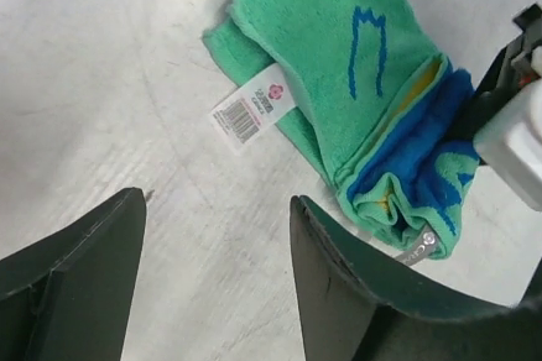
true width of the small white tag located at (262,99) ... 2.9 cm
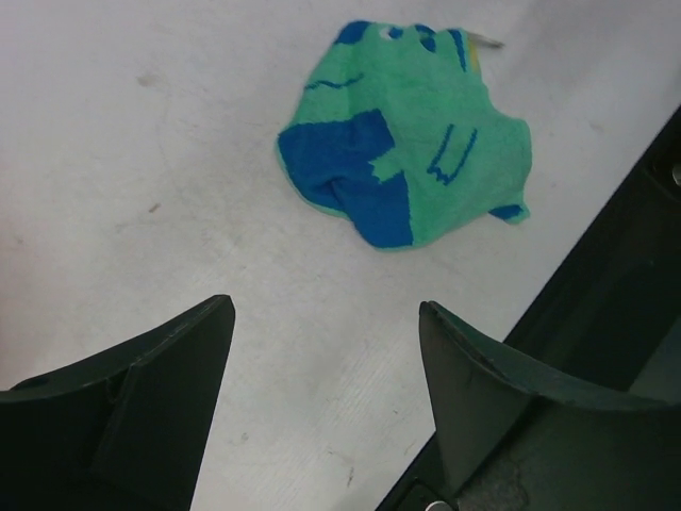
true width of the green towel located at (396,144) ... 24.0 cm
